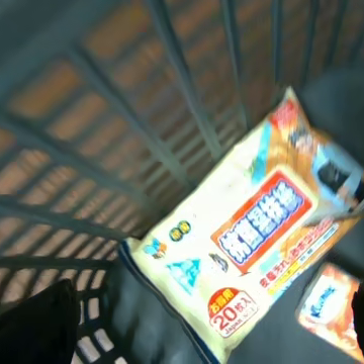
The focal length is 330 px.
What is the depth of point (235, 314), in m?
0.27
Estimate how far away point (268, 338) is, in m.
0.28
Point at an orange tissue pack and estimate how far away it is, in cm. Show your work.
Pixel: (332, 302)
Endpoints: (325, 341), (358, 288)
Size in the image = sqrt((358 - 325)^2 + (341 - 288)^2) = 62 px
True size ≈ 5.1 cm
Depth = focal length * true size / size in the image = 330 * 5.1 / 62 = 27.1 cm
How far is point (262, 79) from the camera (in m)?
0.24
